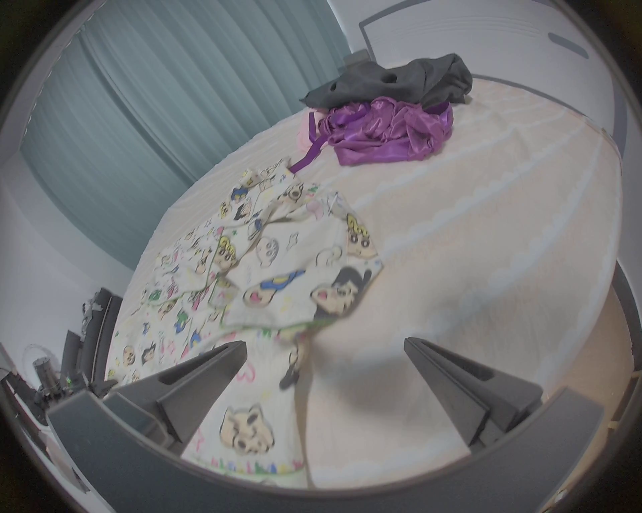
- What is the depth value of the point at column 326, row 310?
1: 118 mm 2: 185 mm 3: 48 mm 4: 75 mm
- 1
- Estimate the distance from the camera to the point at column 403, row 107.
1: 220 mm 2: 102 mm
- 1
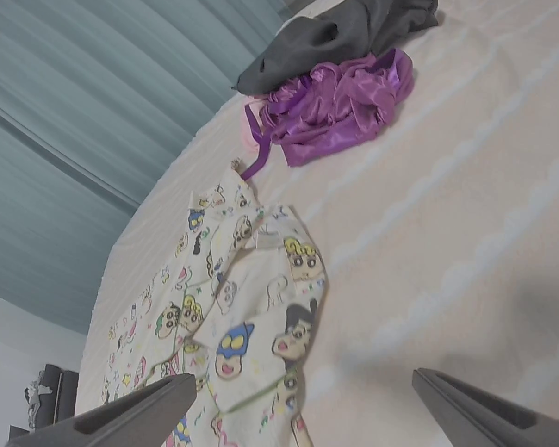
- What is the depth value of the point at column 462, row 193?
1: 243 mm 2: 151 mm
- 2
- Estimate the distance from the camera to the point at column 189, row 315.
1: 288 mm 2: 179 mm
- 1
